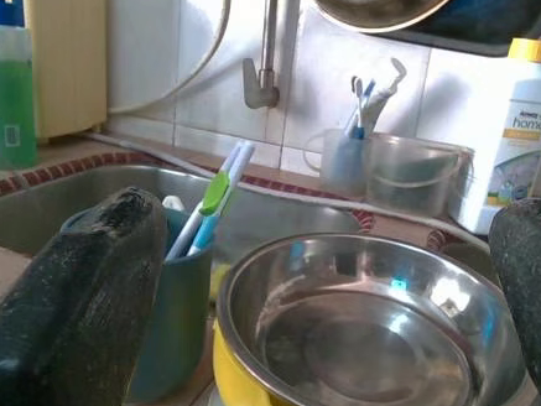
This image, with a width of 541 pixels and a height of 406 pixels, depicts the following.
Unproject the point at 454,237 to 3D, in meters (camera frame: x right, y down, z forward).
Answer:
(0.216, 0.040, 0.575)

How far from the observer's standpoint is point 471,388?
0.215m

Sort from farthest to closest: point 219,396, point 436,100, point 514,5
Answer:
point 436,100 > point 514,5 > point 219,396

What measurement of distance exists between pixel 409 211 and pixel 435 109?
158 millimetres

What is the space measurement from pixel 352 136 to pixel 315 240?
378mm

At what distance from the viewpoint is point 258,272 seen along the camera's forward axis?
264mm

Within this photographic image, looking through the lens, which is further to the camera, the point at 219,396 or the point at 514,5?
the point at 514,5

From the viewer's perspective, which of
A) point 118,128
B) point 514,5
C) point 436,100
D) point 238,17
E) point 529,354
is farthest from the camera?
point 118,128

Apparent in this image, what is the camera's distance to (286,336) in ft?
0.808

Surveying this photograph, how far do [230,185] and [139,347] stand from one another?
19.1 cm

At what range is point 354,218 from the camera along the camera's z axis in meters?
0.602

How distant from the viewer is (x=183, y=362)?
28.4cm

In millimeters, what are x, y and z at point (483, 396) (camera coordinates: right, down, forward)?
(89, 81, 205)

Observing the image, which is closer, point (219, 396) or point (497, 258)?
point (497, 258)

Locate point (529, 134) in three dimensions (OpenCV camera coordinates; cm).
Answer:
(28.6, -7.6, 53.5)

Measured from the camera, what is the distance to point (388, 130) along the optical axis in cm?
67.8

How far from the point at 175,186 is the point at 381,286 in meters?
0.506

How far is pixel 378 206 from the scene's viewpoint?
23.71 inches

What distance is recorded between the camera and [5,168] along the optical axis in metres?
0.628

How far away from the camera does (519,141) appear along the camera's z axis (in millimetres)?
537

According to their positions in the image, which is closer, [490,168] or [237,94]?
[490,168]

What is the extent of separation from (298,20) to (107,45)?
32.6 cm

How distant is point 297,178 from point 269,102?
0.380 ft
